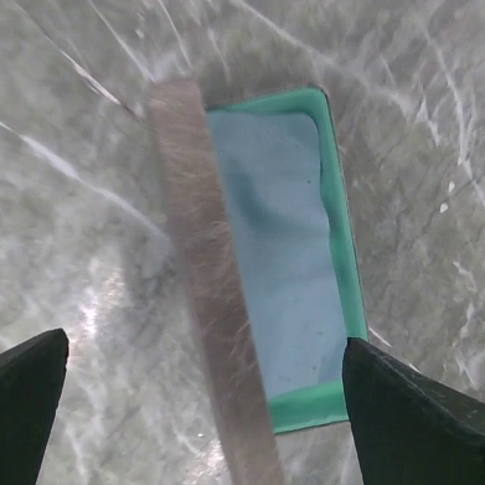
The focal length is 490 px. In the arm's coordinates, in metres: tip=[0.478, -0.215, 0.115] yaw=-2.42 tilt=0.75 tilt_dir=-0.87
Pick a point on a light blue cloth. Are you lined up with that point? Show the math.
Light blue cloth: pixel (267, 153)
Where the gripper would land if lowered vertically: (204, 334)
Offset right in the picture: about 0.027 m
Offset up in the picture: about 0.069 m
Picture right, in the arm's axes = (cos(yaw), sin(yaw)) = (cos(-2.42), sin(-2.42)) = (-0.751, -0.661)
Picture up, in the arm's axes = (-sin(yaw), cos(yaw)) = (0.661, -0.751)
Move = offset right * picture right + offset up * picture up = 0.027 * (-0.751, -0.661) + 0.069 * (0.661, -0.751) = (0.025, -0.070) m
New position = tip + move = (0.478, -0.215) + (0.025, -0.070) = (0.503, -0.285) m
Length of the move = sqrt(0.025^2 + (-0.070)^2) = 0.074 m
Lined up (within 0.02 m)? 0.074 >= 0.02, so no
